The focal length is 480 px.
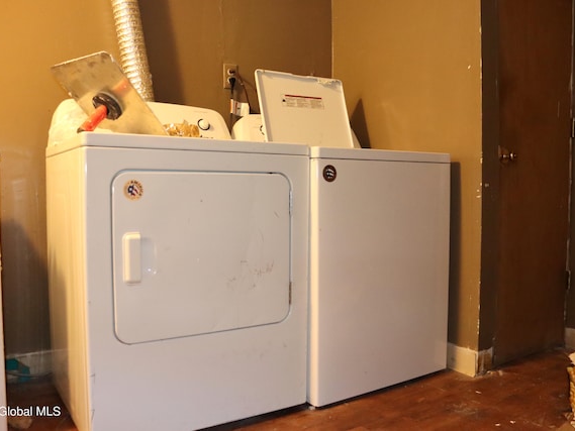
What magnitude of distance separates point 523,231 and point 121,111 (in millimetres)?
1670

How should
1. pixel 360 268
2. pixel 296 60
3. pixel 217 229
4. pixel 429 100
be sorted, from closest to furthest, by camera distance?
pixel 217 229, pixel 360 268, pixel 429 100, pixel 296 60

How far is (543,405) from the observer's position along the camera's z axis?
1.66 m

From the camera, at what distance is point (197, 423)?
4.62 ft

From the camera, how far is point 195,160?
137 centimetres

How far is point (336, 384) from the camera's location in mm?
1634

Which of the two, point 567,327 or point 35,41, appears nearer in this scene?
point 35,41

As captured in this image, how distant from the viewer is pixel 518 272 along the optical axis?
206cm

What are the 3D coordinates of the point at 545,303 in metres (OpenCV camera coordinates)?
(1.15, 0.39, 2.17)

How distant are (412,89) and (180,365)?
1.47 metres

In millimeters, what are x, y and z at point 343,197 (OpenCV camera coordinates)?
(185, -61, 1620)

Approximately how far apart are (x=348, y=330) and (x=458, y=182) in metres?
0.77

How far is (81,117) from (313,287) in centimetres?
95

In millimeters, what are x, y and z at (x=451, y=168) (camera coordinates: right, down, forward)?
(664, -193, 1977)

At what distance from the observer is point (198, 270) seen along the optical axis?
139cm

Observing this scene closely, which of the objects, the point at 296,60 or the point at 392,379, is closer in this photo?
the point at 392,379

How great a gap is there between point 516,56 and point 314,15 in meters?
1.00

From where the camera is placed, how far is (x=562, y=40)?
2.19 m

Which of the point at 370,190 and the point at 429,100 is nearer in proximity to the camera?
the point at 370,190

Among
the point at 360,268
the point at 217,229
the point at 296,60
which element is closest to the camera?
the point at 217,229

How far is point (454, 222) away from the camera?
198cm

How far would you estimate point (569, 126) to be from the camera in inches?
87.5

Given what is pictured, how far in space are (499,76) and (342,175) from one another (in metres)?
0.86
